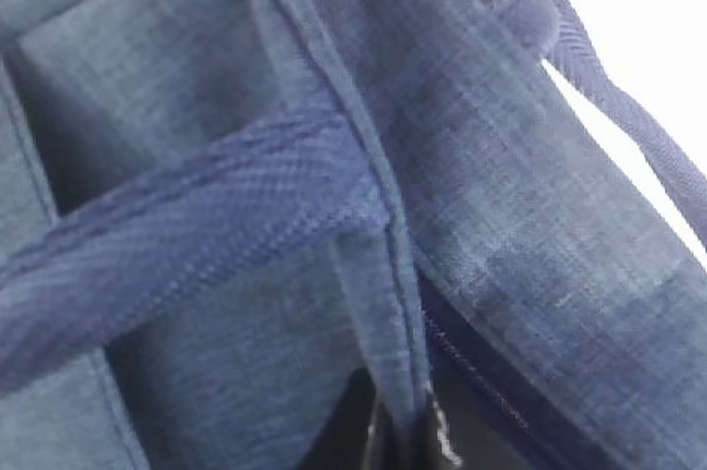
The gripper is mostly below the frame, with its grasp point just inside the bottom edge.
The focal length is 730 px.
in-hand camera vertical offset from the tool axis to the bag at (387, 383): Up: 2.0 centimeters
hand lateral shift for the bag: Left: 0.3 centimeters
